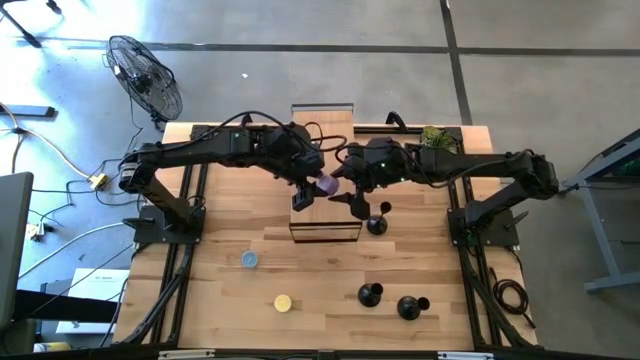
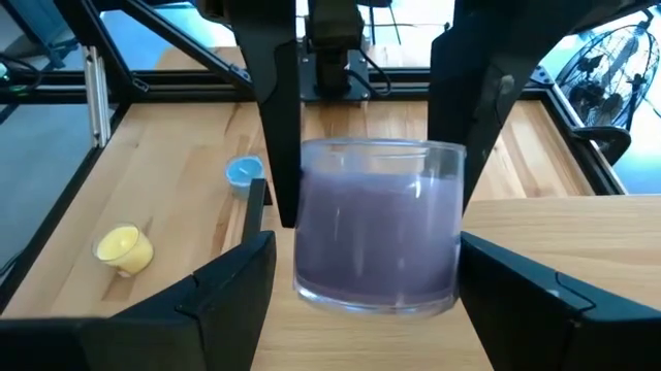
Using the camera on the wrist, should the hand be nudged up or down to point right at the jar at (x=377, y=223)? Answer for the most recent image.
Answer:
up
